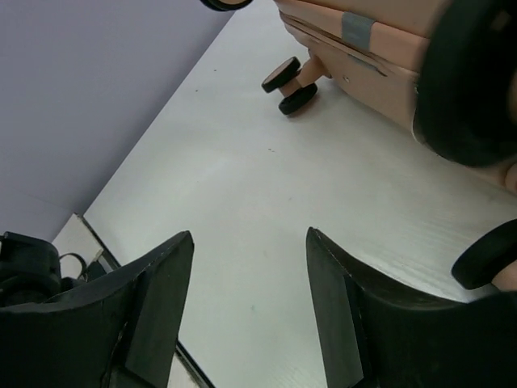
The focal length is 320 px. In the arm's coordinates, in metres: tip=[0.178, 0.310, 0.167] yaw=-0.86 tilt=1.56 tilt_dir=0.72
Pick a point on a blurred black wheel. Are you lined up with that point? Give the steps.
Blurred black wheel: pixel (468, 81)
Going straight down, the gripper lands at: (357, 320)
Offset right in the picture ≈ 0.108 m
Offset up in the picture ≈ 0.041 m
Picture right, in the arm's axes = (cos(yaw), sin(yaw)) = (cos(-0.86), sin(-0.86)) = (0.652, -0.758)
Picture up, in the arm's axes = (-sin(yaw), cos(yaw)) = (0.758, 0.652)
Move = offset right × picture right + offset up × picture up = 0.108 × (0.652, -0.758) + 0.041 × (0.758, 0.652) = (0.101, -0.055) m
New position = tip + move = (0.178, 0.310) + (0.101, -0.055) = (0.279, 0.255) m
Distance to move = √(0.101² + (-0.055)²) = 0.115 m
Lined up (within 0.02 m)? 0.115 ≥ 0.02, so no
